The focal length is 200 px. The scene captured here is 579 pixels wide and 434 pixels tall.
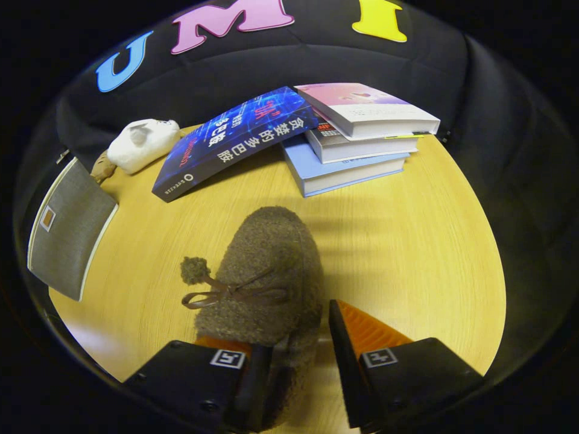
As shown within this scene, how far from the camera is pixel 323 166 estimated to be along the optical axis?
241 millimetres

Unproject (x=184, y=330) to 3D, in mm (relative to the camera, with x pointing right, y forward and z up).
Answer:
(-120, 161, -141)

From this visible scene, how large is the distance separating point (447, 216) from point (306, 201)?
197mm

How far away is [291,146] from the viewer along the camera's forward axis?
0.278m

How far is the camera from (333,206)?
24.2 cm

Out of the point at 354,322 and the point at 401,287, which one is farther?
the point at 401,287

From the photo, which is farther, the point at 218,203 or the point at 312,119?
the point at 218,203

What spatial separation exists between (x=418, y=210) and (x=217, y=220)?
268 mm

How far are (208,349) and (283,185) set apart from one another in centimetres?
24.6

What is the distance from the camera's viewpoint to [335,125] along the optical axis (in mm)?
237

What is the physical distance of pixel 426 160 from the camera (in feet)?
0.924

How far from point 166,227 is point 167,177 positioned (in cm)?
8.8

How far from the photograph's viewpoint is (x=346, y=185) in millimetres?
261

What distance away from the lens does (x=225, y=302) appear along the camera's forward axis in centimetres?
10.5

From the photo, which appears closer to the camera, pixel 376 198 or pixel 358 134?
pixel 358 134

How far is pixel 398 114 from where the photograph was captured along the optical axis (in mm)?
209

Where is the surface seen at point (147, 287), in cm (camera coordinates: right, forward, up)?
(-19.6, 20.0, -10.5)
